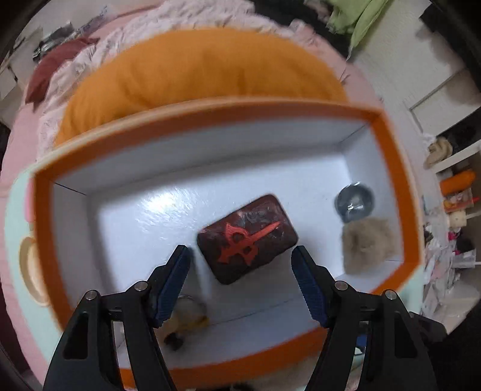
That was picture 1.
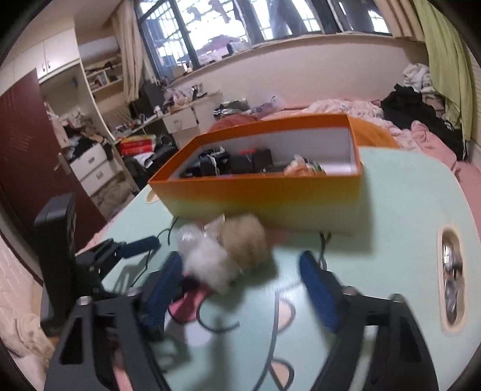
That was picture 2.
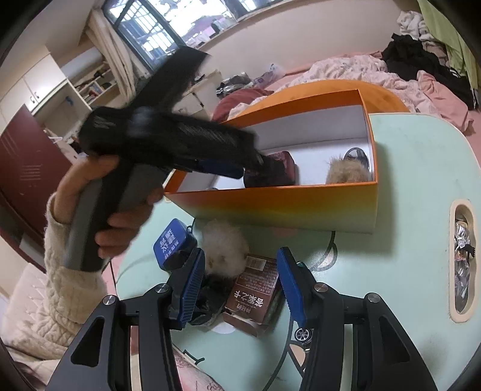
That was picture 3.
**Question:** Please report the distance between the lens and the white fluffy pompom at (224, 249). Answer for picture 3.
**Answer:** The white fluffy pompom at (224, 249) appears at a camera distance of 15.4 centimetres.

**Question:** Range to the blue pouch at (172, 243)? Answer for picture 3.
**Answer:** Looking through the camera, the blue pouch at (172, 243) is about 23.5 centimetres away.

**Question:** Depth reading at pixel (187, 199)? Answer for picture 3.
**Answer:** Pixel (187, 199) has a depth from the camera of 20.9 centimetres.

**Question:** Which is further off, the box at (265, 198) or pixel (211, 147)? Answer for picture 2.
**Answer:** Of the box at (265, 198) and pixel (211, 147), the more remote from the camera is pixel (211, 147).

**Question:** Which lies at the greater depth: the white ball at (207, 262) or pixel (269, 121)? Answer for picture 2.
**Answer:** Of the white ball at (207, 262) and pixel (269, 121), the camera is farther from pixel (269, 121).

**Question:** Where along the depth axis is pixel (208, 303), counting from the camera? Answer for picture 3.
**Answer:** By my estimate, pixel (208, 303) is 15.8 centimetres from the camera.

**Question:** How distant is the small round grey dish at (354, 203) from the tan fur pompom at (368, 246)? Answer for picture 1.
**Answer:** Measured in 3D, the distance from the tan fur pompom at (368, 246) to the small round grey dish at (354, 203) is 4.1 centimetres.

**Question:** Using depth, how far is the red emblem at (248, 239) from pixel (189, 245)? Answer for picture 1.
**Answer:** Between the red emblem at (248, 239) and pixel (189, 245), the distance is 4.2 centimetres.

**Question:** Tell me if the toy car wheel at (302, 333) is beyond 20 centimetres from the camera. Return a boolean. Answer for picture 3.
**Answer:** false

